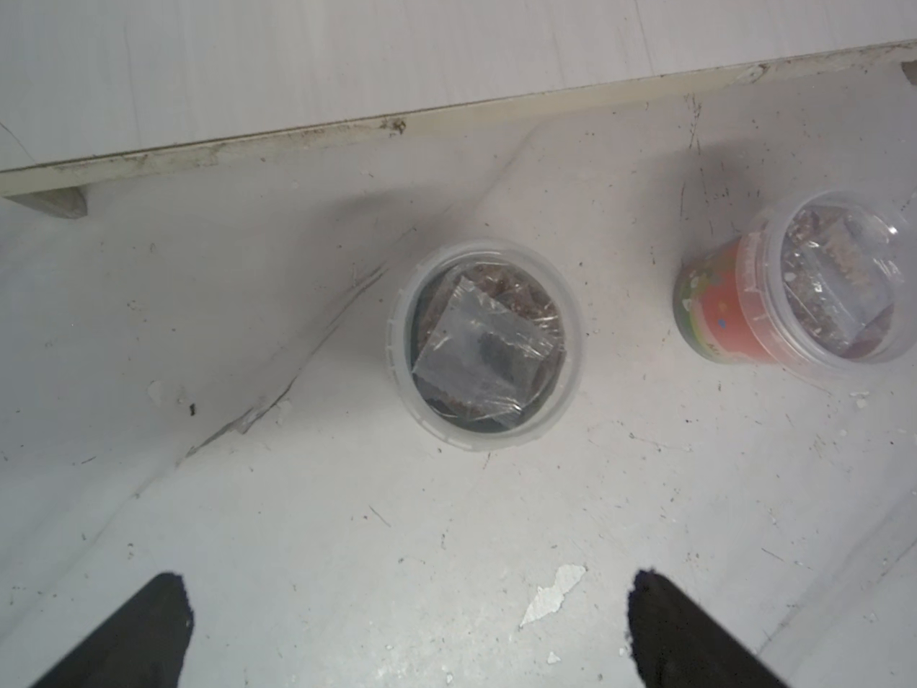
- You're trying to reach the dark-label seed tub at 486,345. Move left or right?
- Right.
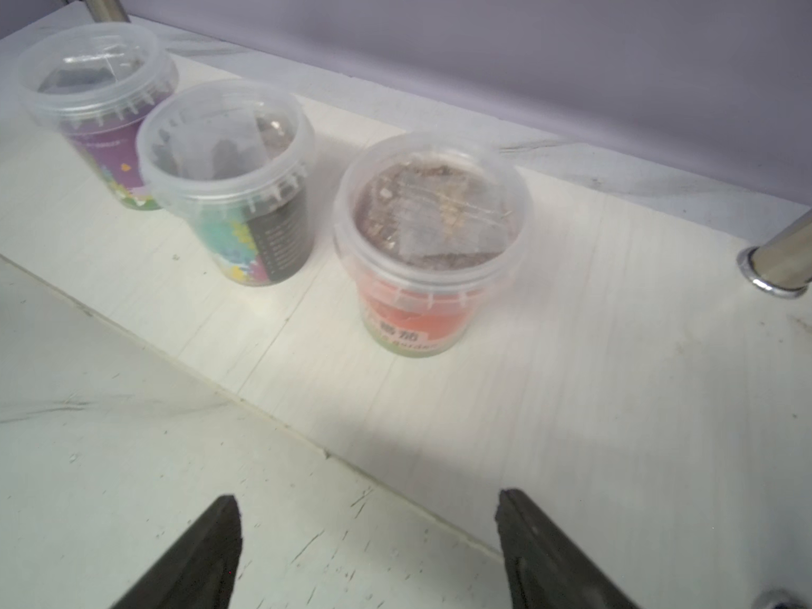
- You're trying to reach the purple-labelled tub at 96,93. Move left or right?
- Left.
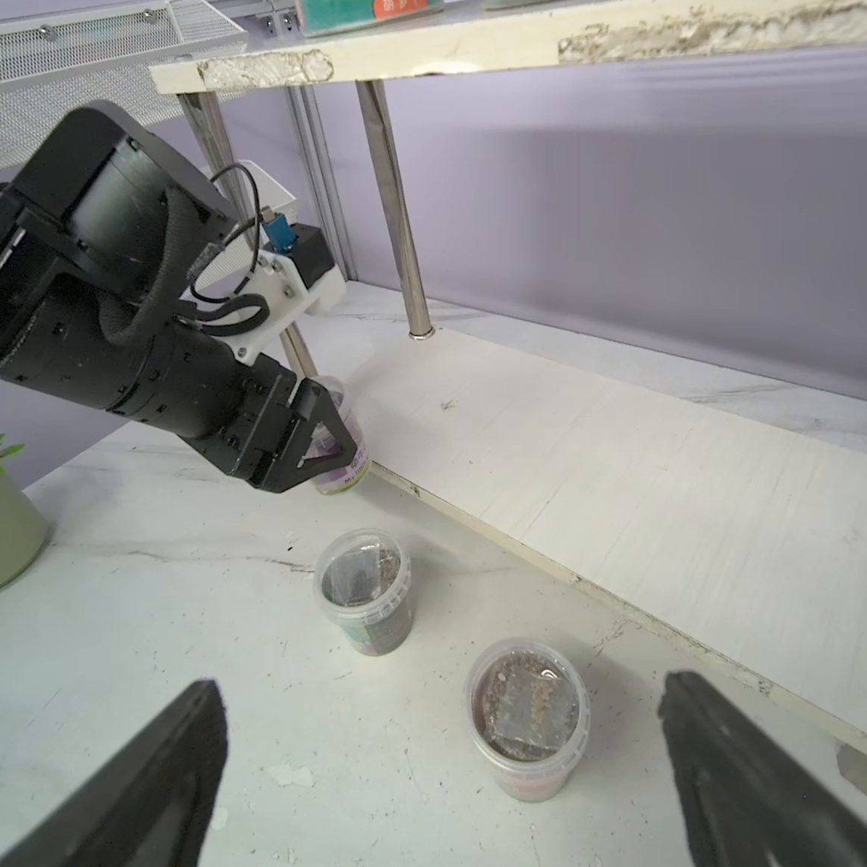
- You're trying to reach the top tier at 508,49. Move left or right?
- Right.
